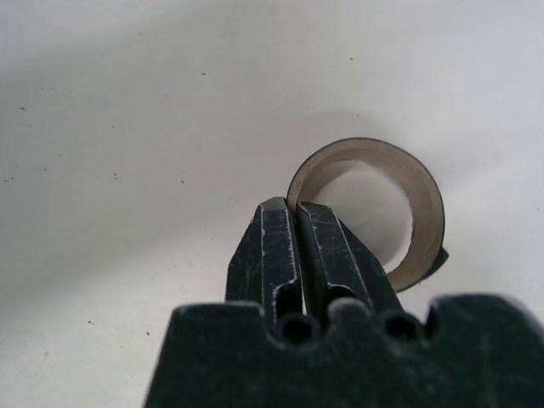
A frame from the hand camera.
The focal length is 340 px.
- Tell me how far into the scene pixel (209,213) sits, measured from the camera.
1: 0.115 metres
2: 0.061 metres
- 1: 0.115 metres
- From this vantage point, how far off is pixel (219,88)?
1: 0.122 metres
2: 0.059 metres
3: 0.252 metres
- 1: 0.122 metres
- Compare the depth of pixel (247,309) and pixel (81,355); which is closer to the camera?
1: pixel (81,355)
2: pixel (247,309)
- 2: pixel (247,309)
- Please tell me the depth of pixel (311,105) as seen from the camera.
1: 0.124 metres
2: 0.233 metres
3: 0.816 metres
4: 0.436 metres
- 1: 0.124 metres
- What's the spatial distance between pixel (311,105) and pixel (219,88)?
1: 0.068 metres
2: 0.034 metres
- 2: 0.034 metres
- Compute the depth of pixel (215,68) in camera coordinates.
1: 0.179 metres
2: 0.123 metres
- 2: 0.123 metres
